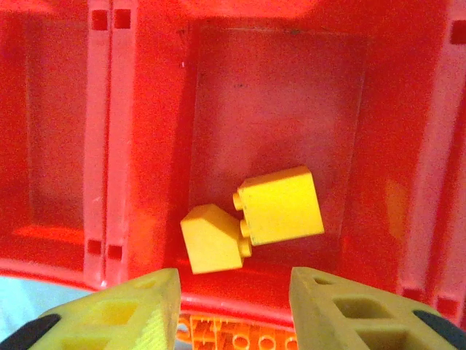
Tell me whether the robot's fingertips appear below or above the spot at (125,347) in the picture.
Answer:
above
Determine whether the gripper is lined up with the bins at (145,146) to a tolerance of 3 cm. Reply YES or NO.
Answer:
NO
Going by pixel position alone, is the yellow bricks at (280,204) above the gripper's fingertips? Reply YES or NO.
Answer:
YES
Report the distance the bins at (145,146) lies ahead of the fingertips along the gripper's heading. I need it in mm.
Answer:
roughly 46 mm
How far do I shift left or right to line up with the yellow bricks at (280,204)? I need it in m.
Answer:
0.025 m to the right
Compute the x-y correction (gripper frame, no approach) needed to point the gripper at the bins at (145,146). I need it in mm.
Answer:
37 mm to the left; 30 mm up
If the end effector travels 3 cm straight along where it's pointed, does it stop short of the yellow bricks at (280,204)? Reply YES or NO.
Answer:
YES
